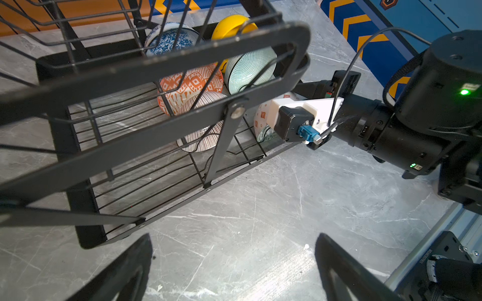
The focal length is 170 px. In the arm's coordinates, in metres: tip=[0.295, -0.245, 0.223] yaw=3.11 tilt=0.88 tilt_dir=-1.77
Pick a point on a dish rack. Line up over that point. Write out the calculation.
Dish rack: at (106, 153)
Going straight down, the gripper lands at: (207, 231)
Gap right in the image ~ -0.058 m
Gap up in the image ~ 0.035 m
Image right, in the arm's axes = (cos(yaw), sin(yaw)) = (cos(3.11), sin(3.11)) = (-1.000, 0.032)
Image up, in the arm's axes = (-sin(yaw), cos(yaw)) = (-0.032, -1.000)
Move = gap right * image right + gap up * image up = -0.058 * (-1.000, 0.032) + 0.035 * (-0.032, -1.000) = (0.057, -0.037) m
Target = tip + move = (0.295, -0.245) + (0.057, -0.037) = (0.352, -0.282) m
Length of the move = sqrt(0.057**2 + (-0.037)**2) = 0.068 m
Lined up before moving (within 0.02 m)? 0.068 >= 0.02, so no
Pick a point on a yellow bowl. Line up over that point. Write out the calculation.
Yellow bowl: at (228, 26)
Going straight down, the gripper lands at: (207, 231)
Gap right in the image ~ 0.013 m
Gap up in the image ~ 0.318 m
Image right, in the arm's axes = (cos(yaw), sin(yaw)) = (cos(3.11), sin(3.11)) = (-1.000, 0.032)
Image up, in the arm's axes = (-sin(yaw), cos(yaw)) = (-0.032, -1.000)
Move = gap right * image right + gap up * image up = 0.013 * (-1.000, 0.032) + 0.318 * (-0.032, -1.000) = (-0.023, -0.318) m
Target = tip + move = (0.295, -0.245) + (-0.023, -0.318) = (0.272, -0.563) m
Length of the move = sqrt((-0.023)**2 + (-0.318)**2) = 0.319 m
Lined up before moving (within 0.02 m)? 0.319 >= 0.02, so no
